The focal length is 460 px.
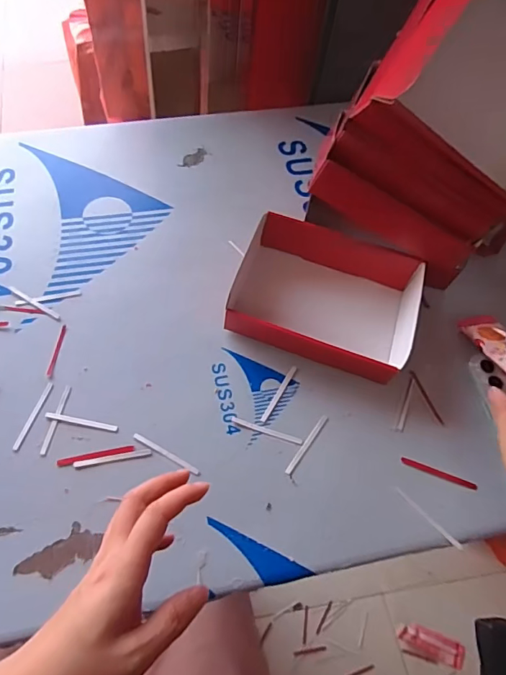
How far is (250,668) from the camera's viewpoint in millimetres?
492

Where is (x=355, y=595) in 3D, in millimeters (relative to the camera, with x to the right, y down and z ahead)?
(204, 521, 967)

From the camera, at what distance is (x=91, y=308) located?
1.553 ft

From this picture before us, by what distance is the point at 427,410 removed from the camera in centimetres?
46.1

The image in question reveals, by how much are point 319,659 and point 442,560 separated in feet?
1.04

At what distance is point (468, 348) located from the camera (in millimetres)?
501

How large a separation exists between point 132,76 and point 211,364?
0.64 meters

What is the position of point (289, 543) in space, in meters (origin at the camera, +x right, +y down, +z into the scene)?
(0.029, 0.169, 0.387)

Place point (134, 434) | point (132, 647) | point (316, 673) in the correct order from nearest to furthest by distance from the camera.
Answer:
point (132, 647)
point (134, 434)
point (316, 673)

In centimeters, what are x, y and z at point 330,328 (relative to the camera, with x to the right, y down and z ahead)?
(7.9, -1.0, 49.5)

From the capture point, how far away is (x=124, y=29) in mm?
763

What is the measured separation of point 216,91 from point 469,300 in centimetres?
46.5

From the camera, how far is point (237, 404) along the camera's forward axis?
443 millimetres

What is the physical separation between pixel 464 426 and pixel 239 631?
1.058 feet

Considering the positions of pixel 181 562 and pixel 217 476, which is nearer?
pixel 181 562

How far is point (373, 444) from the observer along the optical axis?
437 mm

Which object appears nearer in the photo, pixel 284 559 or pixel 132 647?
pixel 132 647

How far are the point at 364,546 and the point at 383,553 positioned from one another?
0.055 ft

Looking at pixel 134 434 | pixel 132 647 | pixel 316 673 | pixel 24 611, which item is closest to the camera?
pixel 132 647

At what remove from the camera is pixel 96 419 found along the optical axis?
41.9 cm

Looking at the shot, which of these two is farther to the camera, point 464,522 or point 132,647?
point 464,522

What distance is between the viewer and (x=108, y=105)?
34.01 inches

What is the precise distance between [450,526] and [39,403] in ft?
1.25
